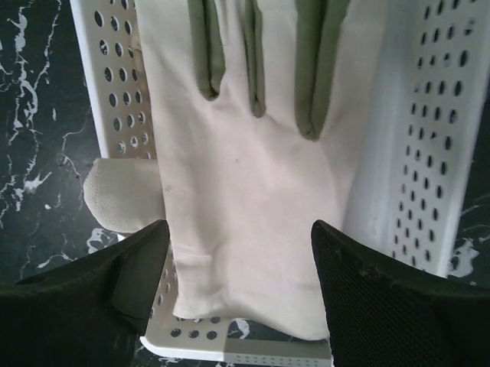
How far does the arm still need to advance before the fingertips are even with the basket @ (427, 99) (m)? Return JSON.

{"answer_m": 0.083}

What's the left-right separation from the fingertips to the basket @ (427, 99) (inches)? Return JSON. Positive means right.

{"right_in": 4.6}

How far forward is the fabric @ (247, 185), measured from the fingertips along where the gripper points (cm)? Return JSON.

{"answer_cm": 5.6}

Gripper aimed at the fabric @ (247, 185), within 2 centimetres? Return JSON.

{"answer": false}

